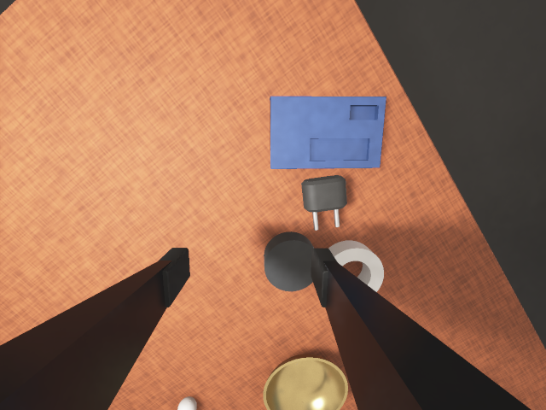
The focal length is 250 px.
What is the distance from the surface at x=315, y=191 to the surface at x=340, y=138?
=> 0.05 metres
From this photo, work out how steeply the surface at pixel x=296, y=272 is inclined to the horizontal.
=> 0°
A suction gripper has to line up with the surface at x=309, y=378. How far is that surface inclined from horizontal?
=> 0°
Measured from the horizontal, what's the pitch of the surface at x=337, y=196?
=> 5°
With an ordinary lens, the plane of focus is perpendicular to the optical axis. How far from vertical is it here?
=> 76°
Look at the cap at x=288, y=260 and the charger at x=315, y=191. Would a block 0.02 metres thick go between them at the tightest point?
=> no
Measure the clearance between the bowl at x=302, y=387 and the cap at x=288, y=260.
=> 0.07 metres
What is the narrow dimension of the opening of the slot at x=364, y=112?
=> 0.01 metres
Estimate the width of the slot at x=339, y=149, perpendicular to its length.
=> 0.02 metres
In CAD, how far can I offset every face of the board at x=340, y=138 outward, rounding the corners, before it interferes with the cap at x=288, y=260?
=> 0.06 metres
